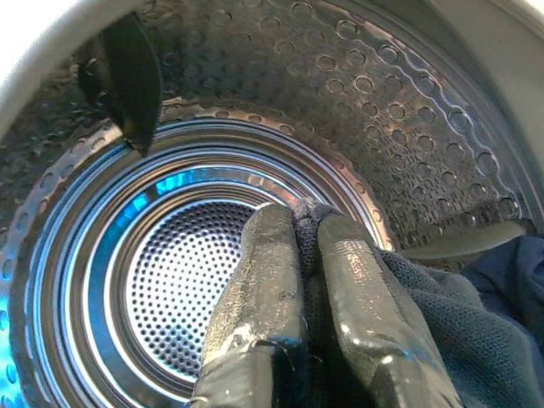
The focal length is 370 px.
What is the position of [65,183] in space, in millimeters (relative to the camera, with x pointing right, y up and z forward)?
(-290, 30, 523)

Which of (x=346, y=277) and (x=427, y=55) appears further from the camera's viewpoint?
(x=427, y=55)

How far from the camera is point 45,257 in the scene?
0.52 meters

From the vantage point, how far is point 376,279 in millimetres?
63

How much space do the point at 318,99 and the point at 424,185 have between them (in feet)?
0.64

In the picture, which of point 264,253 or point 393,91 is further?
point 393,91

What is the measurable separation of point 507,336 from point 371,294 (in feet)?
0.17

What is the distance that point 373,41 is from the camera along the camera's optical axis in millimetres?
375

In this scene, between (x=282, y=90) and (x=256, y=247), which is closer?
(x=256, y=247)

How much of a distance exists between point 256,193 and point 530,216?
44.1 cm

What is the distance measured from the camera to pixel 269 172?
683 mm

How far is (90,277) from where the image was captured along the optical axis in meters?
0.58

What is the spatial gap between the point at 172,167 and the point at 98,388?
35.6 centimetres

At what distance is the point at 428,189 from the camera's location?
1.651 feet

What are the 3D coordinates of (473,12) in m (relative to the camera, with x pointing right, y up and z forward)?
(0.130, 0.124, 0.237)

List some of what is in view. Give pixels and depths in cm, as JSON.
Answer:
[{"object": "open steel drum", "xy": [191, 278], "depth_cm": 64.9}]

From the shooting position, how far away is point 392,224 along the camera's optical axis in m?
0.63

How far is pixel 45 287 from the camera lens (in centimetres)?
51.4
